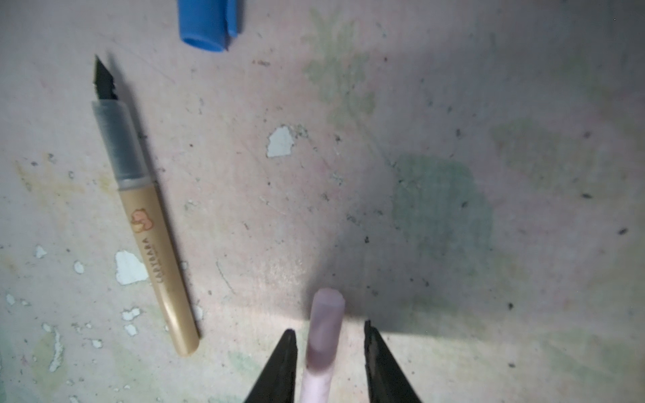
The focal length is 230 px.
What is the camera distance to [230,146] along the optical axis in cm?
8.9

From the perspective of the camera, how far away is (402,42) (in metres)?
0.07

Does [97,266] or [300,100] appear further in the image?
[97,266]

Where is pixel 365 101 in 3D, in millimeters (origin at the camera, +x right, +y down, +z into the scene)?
(13, -35, 78)

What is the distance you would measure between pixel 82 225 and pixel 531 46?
193 millimetres

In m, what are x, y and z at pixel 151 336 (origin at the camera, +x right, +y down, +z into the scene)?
(-0.098, 0.064, 0.125)

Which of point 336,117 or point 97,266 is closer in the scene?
point 336,117

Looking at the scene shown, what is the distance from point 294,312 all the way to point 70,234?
119 millimetres

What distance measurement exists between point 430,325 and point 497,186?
5.9 centimetres

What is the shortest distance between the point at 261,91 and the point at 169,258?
79mm

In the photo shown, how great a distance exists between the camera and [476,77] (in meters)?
0.07

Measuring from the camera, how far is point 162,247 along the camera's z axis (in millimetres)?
98

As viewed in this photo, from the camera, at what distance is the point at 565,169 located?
7.4cm

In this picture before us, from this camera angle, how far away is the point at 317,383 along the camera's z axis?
94 millimetres

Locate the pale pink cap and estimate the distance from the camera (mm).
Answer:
(324, 327), 89 mm

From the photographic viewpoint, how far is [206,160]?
3.63 inches

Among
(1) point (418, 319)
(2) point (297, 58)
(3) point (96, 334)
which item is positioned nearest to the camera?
(2) point (297, 58)

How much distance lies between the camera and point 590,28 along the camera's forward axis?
64 millimetres

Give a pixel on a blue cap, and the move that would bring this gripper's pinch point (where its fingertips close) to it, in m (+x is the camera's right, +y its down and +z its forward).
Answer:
(209, 24), offset (-0.036, -0.105, -0.024)

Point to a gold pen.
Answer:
(146, 216)
